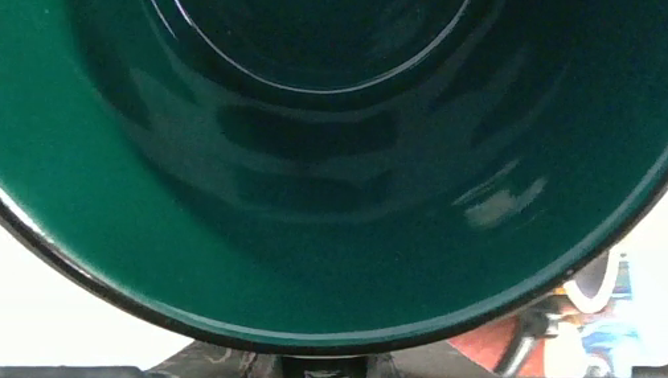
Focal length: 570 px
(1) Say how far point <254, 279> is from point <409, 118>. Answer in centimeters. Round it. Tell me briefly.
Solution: The vector from point <254, 279> to point <409, 118> has a length of 5 cm.
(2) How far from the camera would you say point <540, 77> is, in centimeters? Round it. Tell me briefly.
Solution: From the lens, point <540, 77> is about 10 cm away.
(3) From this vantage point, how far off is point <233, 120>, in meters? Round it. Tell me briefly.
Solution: The z-distance from the camera to point <233, 120> is 0.12 m.
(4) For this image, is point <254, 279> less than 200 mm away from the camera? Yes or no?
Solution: Yes
